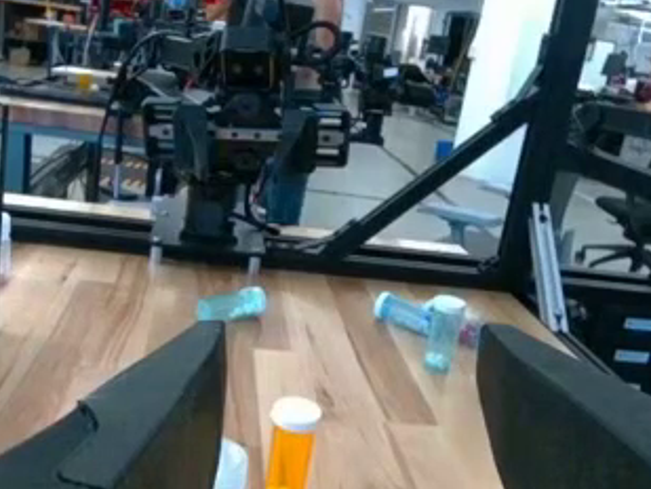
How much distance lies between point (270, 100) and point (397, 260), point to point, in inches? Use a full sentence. The vector from point (270, 100) to point (397, 260) has a length of 10.7 inches.
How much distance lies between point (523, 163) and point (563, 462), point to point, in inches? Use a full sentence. The vector from point (523, 163) to point (563, 462) has a length of 28.6 inches.
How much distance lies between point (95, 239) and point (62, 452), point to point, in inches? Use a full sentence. The vector from point (95, 239) to point (62, 452) has a length of 27.9 inches.
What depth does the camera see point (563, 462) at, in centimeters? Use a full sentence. From the viewpoint of this photo, point (563, 462) is 8.2 centimeters away.
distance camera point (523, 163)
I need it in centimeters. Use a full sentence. Looking through the camera, point (523, 163) is about 77.3 centimeters away.
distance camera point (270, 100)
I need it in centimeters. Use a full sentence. Seen from the camera, point (270, 100) lies at a depth of 62.0 centimeters.
